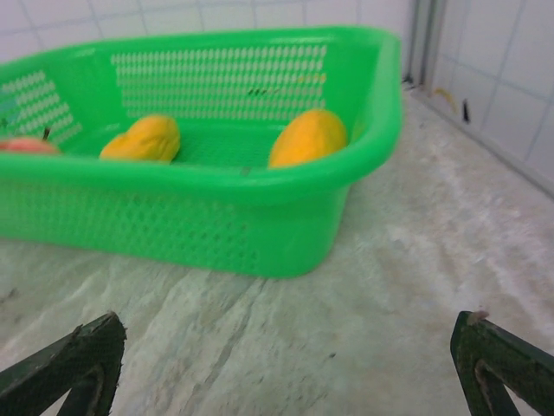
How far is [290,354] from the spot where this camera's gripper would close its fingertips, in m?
0.085

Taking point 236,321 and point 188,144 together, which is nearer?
point 236,321

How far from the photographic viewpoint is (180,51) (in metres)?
0.356

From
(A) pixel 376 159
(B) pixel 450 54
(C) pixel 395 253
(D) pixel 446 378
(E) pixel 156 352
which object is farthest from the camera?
(B) pixel 450 54

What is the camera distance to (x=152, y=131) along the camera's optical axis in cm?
28.9

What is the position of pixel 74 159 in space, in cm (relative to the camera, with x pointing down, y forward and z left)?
(-2.1, 14.5, 8.9)

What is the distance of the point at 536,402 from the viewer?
6.4 cm

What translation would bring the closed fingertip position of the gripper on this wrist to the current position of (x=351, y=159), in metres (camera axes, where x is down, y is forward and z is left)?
(-0.053, 0.033, -0.025)

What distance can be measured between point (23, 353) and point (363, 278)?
0.645 feet

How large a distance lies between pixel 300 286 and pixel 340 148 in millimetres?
105

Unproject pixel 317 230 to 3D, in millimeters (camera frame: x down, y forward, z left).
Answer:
(11, 175, -19)

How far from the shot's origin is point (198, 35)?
0.347m

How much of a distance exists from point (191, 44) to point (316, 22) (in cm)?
21.1

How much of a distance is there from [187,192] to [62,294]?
0.487ft

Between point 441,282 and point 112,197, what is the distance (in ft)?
0.614

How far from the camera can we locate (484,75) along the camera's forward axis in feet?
1.313

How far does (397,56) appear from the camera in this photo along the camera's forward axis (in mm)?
224

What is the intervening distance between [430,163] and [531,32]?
0.590ft

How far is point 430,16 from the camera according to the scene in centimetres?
46.1

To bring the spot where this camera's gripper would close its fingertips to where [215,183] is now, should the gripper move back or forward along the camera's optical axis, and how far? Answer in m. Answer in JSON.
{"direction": "forward", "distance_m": 0.030}

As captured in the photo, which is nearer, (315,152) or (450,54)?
(315,152)

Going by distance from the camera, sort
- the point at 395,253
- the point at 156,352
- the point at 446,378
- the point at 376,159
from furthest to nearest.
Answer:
the point at 395,253
the point at 156,352
the point at 446,378
the point at 376,159

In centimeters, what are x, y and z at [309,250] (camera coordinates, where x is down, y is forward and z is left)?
(2.3, 18.5, -1.6)

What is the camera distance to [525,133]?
0.354 metres

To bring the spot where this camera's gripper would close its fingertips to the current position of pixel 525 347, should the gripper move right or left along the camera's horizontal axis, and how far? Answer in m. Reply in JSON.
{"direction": "right", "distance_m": 0.049}

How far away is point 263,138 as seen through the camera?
13.88 inches
